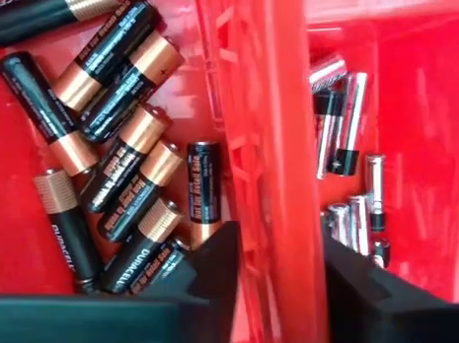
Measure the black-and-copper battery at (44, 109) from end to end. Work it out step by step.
Real size ≈ 5.3 cm
Endpoints: (8, 55), (85, 170)
Size in pixels = √((85 − 8)² + (170 − 55)²) = 138 px
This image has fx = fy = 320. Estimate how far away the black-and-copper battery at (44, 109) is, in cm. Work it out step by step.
Distance = focal length × real size ÷ size in pixels = 320 × 5.3 ÷ 138 = 12.3 cm
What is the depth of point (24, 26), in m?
0.12
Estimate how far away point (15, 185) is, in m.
0.13
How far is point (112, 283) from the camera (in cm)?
14.7
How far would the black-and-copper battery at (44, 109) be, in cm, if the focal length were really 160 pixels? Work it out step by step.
Distance = focal length × real size ÷ size in pixels = 160 × 5.3 ÷ 138 = 6.1 cm
